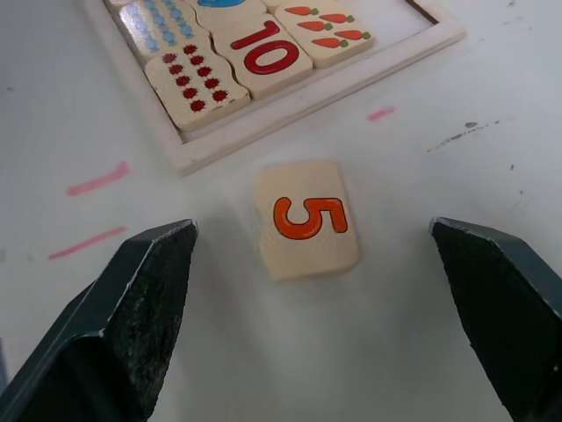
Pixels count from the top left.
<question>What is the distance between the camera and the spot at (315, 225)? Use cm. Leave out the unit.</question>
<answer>10.3</answer>
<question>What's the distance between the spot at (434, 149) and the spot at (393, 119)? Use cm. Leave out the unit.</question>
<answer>1.7</answer>
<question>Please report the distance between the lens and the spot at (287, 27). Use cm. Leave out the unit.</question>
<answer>13.7</answer>
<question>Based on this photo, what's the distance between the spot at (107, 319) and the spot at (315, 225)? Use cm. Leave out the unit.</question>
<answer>6.3</answer>
